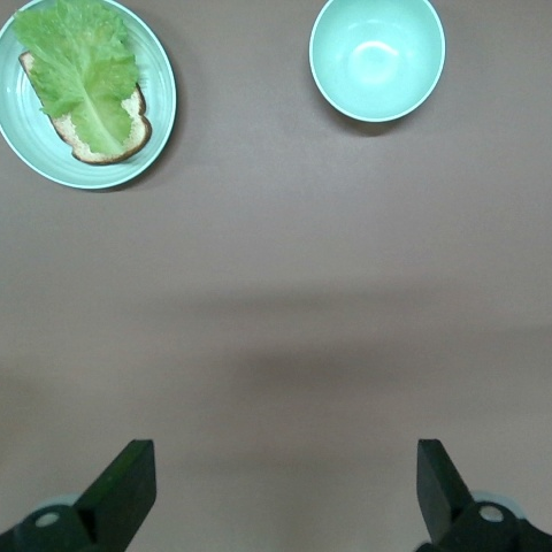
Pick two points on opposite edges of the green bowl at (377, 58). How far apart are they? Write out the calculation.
True size ~ 13.5 cm
Edge pixels: (309, 61), (444, 61)
Size in pixels = 444 - 309 = 135 px
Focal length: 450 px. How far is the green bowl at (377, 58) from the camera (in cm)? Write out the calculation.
Depth = focal length * true size / size in pixels = 450 * 13.5 / 135 = 45.0 cm
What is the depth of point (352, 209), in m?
0.52
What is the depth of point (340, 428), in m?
0.57
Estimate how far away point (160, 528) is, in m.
0.60
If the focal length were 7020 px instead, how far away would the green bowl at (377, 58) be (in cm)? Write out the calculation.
Depth = focal length * true size / size in pixels = 7020 * 13.5 / 135 = 702.0 cm
